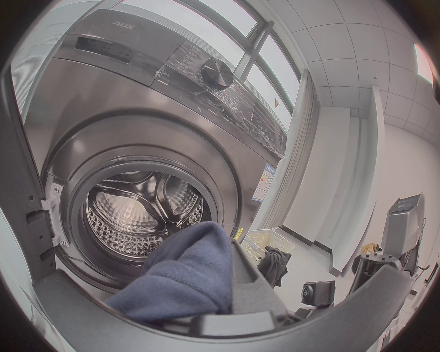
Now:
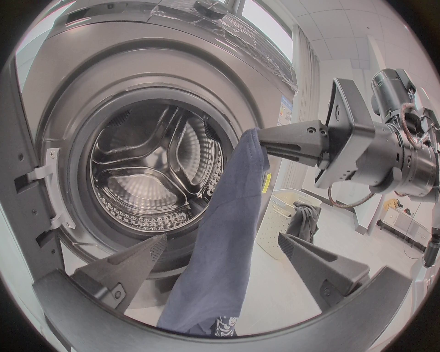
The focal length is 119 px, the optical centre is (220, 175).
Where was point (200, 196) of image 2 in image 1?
[179, 225]
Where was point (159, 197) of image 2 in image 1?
[141, 220]
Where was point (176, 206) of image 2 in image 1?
[155, 230]
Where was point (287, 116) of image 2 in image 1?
[268, 181]
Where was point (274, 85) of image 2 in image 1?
[261, 155]
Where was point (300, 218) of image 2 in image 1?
[269, 262]
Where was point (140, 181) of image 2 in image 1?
[126, 203]
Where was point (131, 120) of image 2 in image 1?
hidden
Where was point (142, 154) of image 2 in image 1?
[132, 181]
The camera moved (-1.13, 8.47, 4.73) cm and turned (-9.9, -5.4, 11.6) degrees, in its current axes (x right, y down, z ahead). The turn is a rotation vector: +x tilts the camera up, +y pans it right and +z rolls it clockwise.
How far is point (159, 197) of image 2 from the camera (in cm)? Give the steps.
Match in image 1: (141, 220)
Lens distortion: too large to triangulate
Depth ≈ 45.8 cm
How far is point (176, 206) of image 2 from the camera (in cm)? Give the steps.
Match in image 1: (155, 230)
Lens distortion: too large to triangulate
Depth ≈ 51.1 cm
